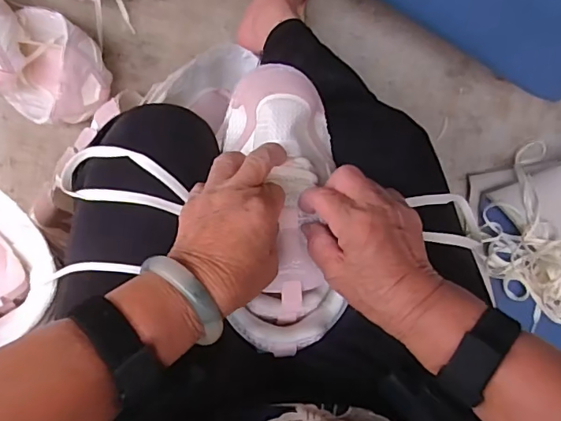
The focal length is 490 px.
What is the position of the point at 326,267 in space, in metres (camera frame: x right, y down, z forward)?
(0.032, 0.040, 0.341)

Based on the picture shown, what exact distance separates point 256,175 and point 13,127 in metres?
0.595

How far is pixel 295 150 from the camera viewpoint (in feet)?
1.290

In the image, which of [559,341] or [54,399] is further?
[559,341]

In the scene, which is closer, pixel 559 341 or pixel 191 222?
pixel 191 222

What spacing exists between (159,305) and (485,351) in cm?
18.5

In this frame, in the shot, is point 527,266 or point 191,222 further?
point 527,266

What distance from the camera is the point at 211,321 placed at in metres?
0.297

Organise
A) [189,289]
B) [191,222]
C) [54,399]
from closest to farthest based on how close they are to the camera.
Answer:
[54,399] → [189,289] → [191,222]

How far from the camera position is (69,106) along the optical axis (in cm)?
68.6

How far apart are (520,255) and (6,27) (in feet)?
2.681

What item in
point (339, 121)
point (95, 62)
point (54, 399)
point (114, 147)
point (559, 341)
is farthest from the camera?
point (559, 341)

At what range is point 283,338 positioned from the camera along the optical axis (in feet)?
1.225

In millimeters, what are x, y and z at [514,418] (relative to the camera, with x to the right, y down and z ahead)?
(128, 114, 269)

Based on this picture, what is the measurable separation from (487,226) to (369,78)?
31.2cm

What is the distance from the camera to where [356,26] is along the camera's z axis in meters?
0.823

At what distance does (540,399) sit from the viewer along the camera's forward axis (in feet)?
0.853

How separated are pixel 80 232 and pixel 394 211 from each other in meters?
0.240

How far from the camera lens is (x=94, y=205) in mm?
380

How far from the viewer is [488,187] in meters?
0.796

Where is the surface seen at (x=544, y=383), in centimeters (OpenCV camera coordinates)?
(14.2, 9.3, 26.3)

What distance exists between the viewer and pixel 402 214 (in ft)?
1.093

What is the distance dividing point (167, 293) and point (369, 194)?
148mm
